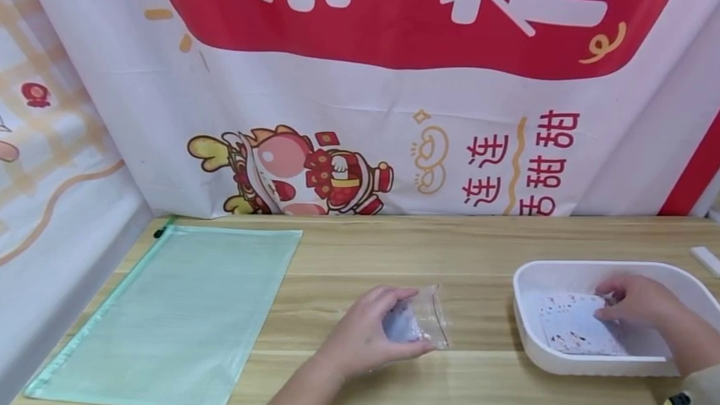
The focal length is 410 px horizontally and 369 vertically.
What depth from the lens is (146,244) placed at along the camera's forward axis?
0.705 metres

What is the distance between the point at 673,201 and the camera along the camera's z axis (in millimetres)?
687

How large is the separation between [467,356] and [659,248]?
40.1cm

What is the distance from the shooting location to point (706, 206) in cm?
68.2

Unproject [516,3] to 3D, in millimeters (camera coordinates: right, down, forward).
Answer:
(206, -288, 539)

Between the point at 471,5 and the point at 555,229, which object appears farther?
the point at 555,229

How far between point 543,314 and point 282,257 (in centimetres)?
40.3

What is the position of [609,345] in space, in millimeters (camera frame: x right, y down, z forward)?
(317, 202, 472)

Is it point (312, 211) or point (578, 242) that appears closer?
point (578, 242)

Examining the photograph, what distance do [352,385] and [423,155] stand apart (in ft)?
1.350

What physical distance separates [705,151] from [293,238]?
697 mm

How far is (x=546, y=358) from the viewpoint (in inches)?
17.27

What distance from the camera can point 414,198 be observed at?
743 millimetres

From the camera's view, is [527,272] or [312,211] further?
[312,211]

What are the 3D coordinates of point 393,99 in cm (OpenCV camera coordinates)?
(5.2, -17.1, 62.4)

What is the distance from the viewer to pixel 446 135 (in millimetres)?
668

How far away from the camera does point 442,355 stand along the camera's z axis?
48.6 centimetres

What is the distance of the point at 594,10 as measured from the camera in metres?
0.533

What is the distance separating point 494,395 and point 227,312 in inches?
14.72

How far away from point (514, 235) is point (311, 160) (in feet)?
1.230

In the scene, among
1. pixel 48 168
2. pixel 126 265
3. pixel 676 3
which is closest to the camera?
pixel 676 3

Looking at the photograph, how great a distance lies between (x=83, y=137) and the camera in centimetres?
65.6

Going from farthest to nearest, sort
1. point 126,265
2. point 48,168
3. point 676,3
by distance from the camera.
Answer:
point 126,265 → point 48,168 → point 676,3
